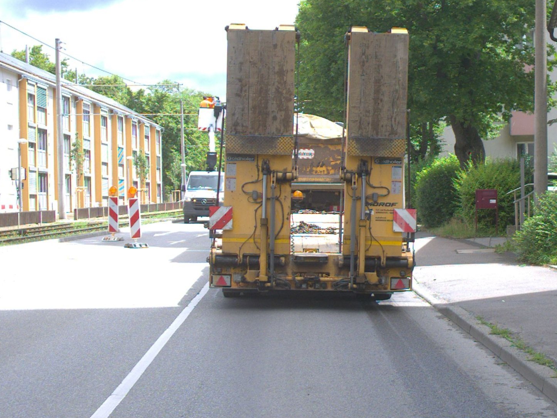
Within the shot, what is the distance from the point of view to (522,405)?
9.51m

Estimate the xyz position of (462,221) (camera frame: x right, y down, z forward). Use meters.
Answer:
(5.19, 0.36, 37.22)

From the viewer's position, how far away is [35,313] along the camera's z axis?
1633 cm

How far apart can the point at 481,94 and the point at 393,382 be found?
94.0 feet

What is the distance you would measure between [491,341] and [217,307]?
16.1ft

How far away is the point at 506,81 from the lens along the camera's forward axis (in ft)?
126

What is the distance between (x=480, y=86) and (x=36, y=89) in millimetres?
45466

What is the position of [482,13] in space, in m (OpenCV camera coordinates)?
(5.74, -5.47, 37.21)

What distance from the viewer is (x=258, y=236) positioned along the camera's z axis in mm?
15932

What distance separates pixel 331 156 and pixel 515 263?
5.09 m

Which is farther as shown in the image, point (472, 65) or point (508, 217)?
point (472, 65)

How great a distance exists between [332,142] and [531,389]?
1698 cm

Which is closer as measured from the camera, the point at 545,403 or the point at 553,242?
the point at 545,403

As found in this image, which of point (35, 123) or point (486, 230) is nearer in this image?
point (486, 230)

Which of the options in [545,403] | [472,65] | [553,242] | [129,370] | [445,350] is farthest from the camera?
[472,65]

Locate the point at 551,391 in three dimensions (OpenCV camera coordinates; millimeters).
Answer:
(2040, 1357, 9890)

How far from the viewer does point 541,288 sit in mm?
18303

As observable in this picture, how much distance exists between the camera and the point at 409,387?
406 inches

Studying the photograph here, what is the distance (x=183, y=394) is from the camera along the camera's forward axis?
394 inches

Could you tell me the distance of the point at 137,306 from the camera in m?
17.1

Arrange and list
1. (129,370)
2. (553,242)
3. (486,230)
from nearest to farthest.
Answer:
(129,370) < (553,242) < (486,230)

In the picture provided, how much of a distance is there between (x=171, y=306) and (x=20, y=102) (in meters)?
62.2

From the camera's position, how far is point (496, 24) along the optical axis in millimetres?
36115
